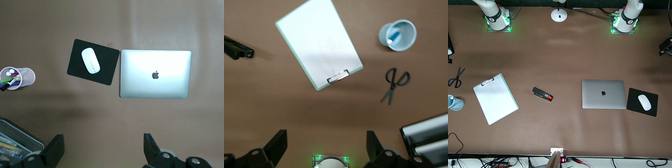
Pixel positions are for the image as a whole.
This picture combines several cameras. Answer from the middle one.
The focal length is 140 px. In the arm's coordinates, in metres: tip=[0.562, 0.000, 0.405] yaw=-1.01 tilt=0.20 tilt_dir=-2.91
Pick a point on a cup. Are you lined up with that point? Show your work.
Cup: at (412, 35)
Going straight down, the gripper lands at: (339, 69)
Offset right in the image ~ 0.231 m
Offset up in the image ~ 0.124 m
Image right, in the arm's axes = (cos(yaw), sin(yaw)) = (cos(-1.01), sin(-1.01)) = (0.532, -0.847)
Image up, in the arm's axes = (-sin(yaw), cos(yaw)) = (0.847, 0.532)
Move = offset right * image right + offset up * image up = 0.231 * (0.532, -0.847) + 0.124 * (0.847, 0.532) = (0.228, -0.130) m
Goal = tip + move = (0.562, 0.000) + (0.228, -0.130) = (0.790, -0.130) m
Length of the move = sqrt(0.228**2 + (-0.130)**2) = 0.262 m
Lined up (within 0.02 m)? 0.262 >= 0.02, so no
